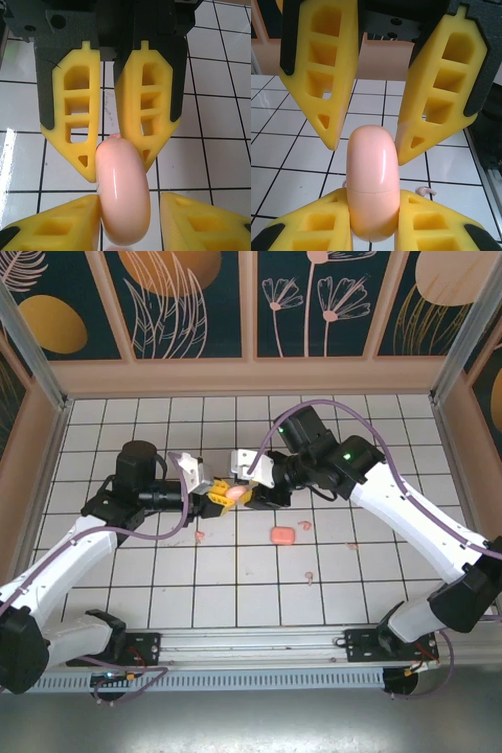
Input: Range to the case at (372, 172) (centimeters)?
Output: 7.3
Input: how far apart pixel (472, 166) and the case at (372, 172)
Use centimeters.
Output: 41.2
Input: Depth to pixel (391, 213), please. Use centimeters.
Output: 7.4
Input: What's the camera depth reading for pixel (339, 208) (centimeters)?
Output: 7.3
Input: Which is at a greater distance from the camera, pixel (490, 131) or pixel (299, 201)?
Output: pixel (490, 131)
